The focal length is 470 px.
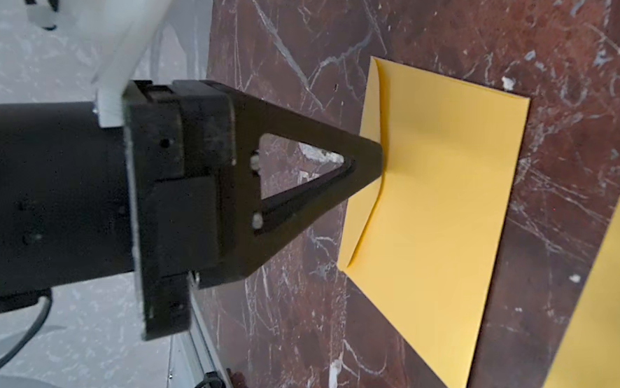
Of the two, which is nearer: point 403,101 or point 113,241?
point 113,241

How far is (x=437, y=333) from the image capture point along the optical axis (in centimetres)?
19.3

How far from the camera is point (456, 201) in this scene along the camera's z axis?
18.0 cm

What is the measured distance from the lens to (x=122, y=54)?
0.517 ft

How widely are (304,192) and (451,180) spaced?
0.215 ft

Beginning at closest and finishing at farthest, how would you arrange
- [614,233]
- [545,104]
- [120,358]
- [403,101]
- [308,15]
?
[614,233] < [545,104] < [403,101] < [308,15] < [120,358]

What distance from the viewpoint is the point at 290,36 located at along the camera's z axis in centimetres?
34.9

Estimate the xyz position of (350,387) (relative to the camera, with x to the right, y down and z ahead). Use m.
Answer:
(0.025, 0.095, 0.266)

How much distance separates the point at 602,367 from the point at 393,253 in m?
0.109

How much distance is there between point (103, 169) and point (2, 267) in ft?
0.115

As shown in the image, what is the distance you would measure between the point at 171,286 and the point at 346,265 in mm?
126

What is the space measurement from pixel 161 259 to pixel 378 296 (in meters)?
0.117

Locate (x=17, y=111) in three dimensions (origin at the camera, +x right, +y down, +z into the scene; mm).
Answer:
(-87, -26, 171)

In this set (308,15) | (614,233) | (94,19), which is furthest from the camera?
(308,15)

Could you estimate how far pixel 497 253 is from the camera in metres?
0.161

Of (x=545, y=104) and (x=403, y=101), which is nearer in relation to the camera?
(x=545, y=104)

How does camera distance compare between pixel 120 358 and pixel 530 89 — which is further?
pixel 120 358

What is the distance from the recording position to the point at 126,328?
715 millimetres

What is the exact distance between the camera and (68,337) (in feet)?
2.268

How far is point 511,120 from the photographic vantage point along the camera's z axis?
6.02 inches

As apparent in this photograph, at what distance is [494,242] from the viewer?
0.163 m

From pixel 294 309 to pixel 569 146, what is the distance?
238mm

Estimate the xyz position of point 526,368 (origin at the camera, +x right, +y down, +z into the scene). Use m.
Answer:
(0.072, 0.054, 0.151)
